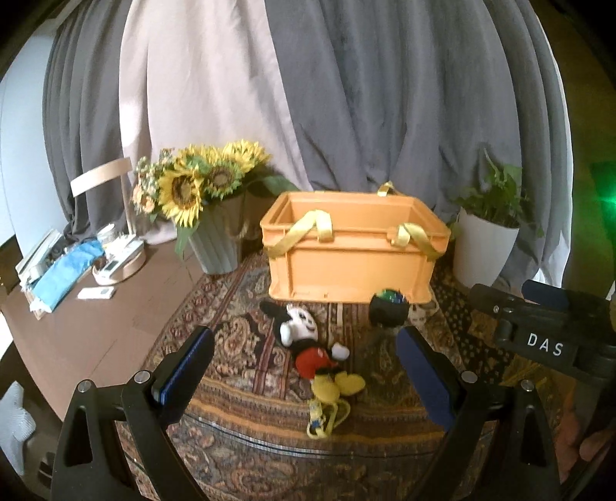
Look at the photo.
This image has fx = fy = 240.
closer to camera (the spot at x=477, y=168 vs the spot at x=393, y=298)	The spot at x=393, y=298
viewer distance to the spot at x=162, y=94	39.8 cm
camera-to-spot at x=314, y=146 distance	52.9 cm
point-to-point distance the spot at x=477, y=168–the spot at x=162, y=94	78.3 cm
